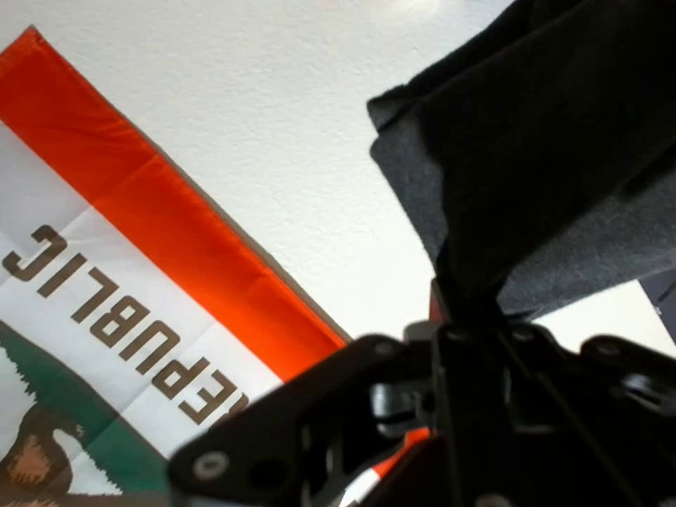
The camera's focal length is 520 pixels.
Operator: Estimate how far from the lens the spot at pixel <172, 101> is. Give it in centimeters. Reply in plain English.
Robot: From where the picture was taken, the spot at pixel <172, 101> is about 79.7 cm away.
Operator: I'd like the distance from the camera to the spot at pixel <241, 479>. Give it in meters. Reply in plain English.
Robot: The distance from the camera to the spot at pixel <241, 479> is 0.085 m.
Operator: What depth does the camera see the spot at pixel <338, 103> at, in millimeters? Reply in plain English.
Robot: The distance from the camera to the spot at pixel <338, 103> is 854 mm.
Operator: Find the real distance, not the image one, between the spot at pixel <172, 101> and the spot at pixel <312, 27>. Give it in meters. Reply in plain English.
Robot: distance from the spot at pixel <172, 101> to the spot at pixel <312, 27> is roughly 0.251 m
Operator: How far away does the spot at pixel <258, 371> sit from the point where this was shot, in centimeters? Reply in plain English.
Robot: The depth of the spot at pixel <258, 371> is 82.9 cm.
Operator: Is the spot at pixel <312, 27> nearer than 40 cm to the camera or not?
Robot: No
